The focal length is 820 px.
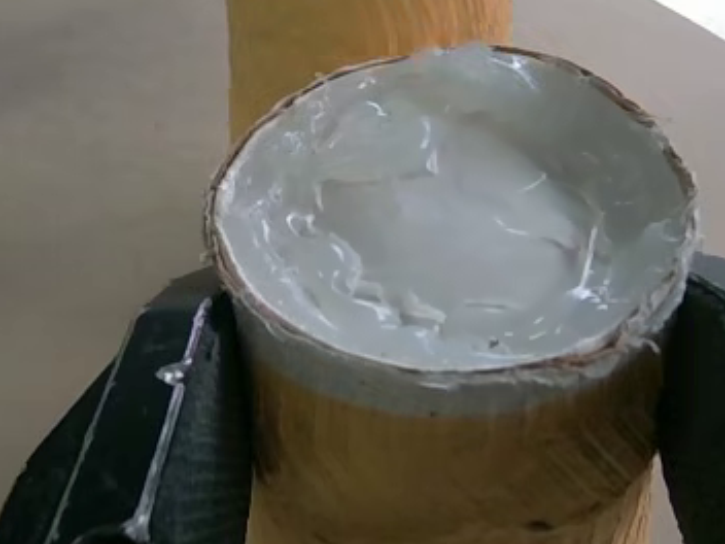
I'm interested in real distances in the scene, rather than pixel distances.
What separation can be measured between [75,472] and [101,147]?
16.6cm

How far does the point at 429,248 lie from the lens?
85 mm

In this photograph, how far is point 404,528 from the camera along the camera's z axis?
8.1 centimetres

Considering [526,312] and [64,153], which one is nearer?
[526,312]

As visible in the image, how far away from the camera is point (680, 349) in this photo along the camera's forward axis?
0.277ft

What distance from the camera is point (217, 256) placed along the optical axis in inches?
3.30

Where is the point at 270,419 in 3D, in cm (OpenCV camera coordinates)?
(-0.9, 1.5, 8.3)

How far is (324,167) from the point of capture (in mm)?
93

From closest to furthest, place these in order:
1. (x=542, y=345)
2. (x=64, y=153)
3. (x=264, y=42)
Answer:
(x=542, y=345) < (x=264, y=42) < (x=64, y=153)

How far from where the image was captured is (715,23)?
0.254m

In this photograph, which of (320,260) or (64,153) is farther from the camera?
(64,153)

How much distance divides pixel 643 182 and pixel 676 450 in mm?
28

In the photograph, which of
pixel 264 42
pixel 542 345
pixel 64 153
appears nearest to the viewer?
pixel 542 345

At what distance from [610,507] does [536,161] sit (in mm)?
38

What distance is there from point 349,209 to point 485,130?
2.1 centimetres

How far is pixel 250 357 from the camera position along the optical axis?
8.3 centimetres

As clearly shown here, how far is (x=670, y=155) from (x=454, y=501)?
4.3 cm

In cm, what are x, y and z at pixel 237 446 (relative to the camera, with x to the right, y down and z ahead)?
(-1.3, 1.7, 8.5)

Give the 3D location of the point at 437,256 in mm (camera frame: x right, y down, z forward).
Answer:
(8, -2, 84)

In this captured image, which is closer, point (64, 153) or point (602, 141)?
point (602, 141)

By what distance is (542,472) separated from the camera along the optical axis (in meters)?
0.078

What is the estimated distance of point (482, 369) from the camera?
71mm
